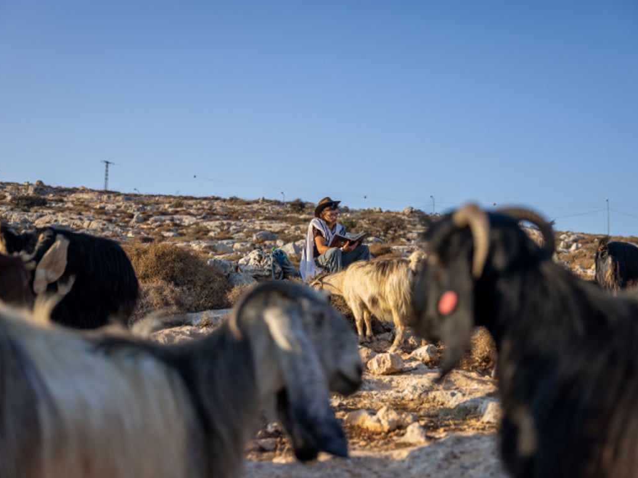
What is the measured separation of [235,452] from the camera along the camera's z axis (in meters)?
2.53

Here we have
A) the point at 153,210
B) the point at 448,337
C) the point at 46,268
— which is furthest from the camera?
the point at 153,210

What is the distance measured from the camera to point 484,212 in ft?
8.11

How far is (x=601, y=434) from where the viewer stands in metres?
2.12

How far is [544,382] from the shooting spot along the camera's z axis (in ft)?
7.36

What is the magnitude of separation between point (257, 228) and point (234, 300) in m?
21.3

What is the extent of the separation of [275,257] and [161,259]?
2663 mm

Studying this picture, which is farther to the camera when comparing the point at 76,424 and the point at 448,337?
the point at 448,337

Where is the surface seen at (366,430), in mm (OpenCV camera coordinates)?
(454, 1829, 5376)

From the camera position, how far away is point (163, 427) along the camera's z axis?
2.27m

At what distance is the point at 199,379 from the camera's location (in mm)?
2542

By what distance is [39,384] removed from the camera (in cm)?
207

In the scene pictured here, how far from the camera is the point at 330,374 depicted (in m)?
2.82

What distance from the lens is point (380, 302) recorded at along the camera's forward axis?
928 cm

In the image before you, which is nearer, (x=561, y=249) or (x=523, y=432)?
(x=523, y=432)

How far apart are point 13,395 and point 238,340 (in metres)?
0.96

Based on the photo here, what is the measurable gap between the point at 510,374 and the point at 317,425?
0.87m

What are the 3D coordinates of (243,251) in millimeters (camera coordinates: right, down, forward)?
(-2949, 474, 22081)

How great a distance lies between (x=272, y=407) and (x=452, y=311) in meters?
0.99

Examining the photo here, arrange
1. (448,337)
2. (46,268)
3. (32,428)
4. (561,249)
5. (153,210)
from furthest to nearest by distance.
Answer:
(153,210) > (561,249) > (46,268) > (448,337) > (32,428)

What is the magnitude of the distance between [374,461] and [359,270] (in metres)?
5.32

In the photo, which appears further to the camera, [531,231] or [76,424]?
[531,231]

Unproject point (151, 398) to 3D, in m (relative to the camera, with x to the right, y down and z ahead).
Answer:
(-0.68, 0.65, 2.29)
